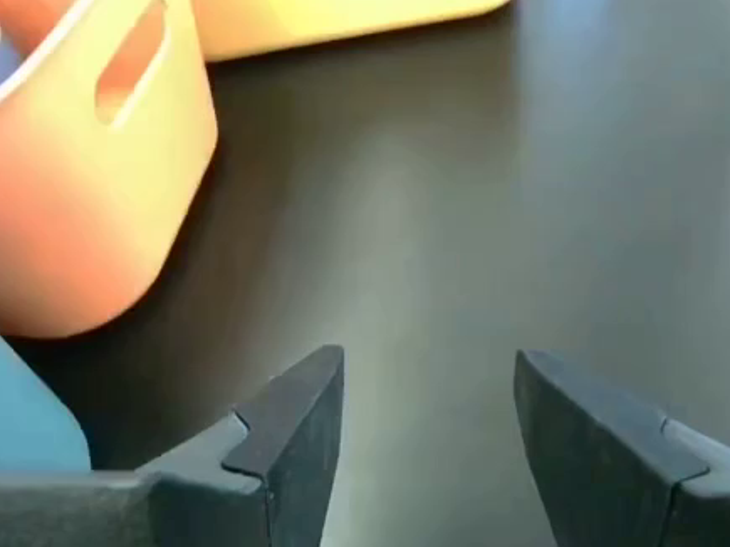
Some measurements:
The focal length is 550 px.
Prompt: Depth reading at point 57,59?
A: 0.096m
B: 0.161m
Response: B

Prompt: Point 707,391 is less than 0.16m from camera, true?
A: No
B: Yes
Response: A

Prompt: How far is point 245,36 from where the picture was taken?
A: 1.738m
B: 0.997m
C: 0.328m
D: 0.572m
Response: C

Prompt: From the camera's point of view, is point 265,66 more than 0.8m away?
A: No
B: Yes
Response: A

